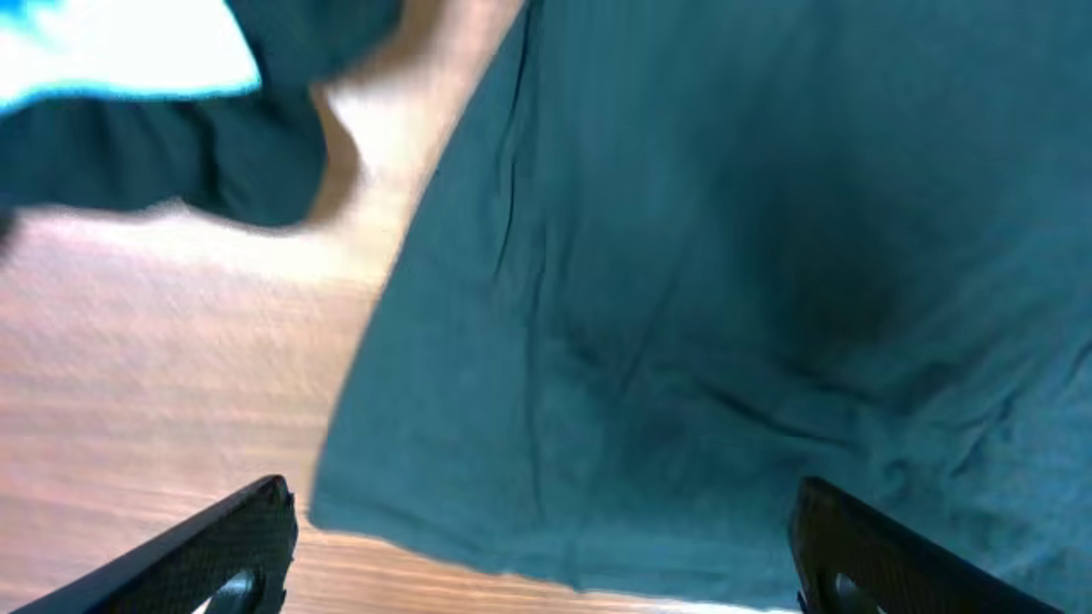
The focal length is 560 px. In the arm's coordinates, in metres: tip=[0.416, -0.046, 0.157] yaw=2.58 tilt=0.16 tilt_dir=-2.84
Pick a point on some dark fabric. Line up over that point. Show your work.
Dark fabric: at (741, 290)
Going straight down, the gripper lands at: (506, 259)
Gap right in the image ≈ 0.116 m
Gap up in the image ≈ -0.017 m
Image right, in the arm's axes = (cos(yaw), sin(yaw)) = (cos(2.58), sin(2.58)) = (-0.846, 0.533)
Image up, in the arm's axes = (-sin(yaw), cos(yaw)) = (-0.533, -0.846)
Move = gap right * image right + gap up * image up = 0.116 * (-0.846, 0.533) + (-0.017) * (-0.533, -0.846) = (-0.089, 0.076) m
Goal = tip + move = (0.416, -0.046) + (-0.089, 0.076) = (0.327, 0.030) m
Length of the move = sqrt((-0.089)^2 + 0.076^2) = 0.117 m
Lined up to begin with (within 0.02 m)? 0.117 >= 0.02, so no
